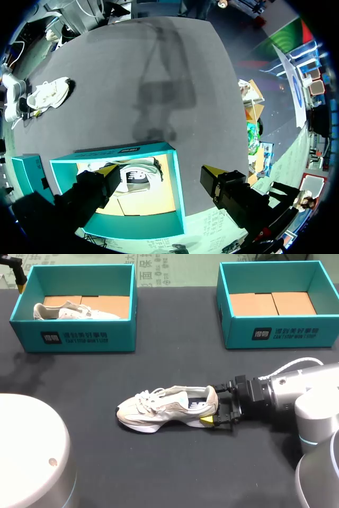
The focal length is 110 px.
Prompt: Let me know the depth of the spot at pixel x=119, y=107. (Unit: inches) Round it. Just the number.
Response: 14

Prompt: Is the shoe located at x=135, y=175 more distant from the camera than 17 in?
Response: No.

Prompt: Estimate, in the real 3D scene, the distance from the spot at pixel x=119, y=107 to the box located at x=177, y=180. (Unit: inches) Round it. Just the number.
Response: 11

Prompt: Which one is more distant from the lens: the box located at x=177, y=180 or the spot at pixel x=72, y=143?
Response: spot at pixel x=72, y=143

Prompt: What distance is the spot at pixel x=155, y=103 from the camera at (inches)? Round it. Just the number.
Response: 14

